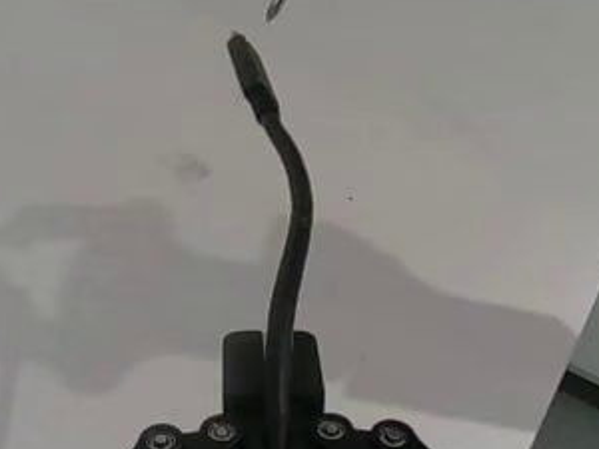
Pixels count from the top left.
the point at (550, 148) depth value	0.46 m.
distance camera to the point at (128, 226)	0.38 m.
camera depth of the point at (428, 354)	0.36 m.
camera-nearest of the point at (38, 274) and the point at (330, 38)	The point at (38, 274).
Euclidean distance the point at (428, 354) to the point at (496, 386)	0.03 m.
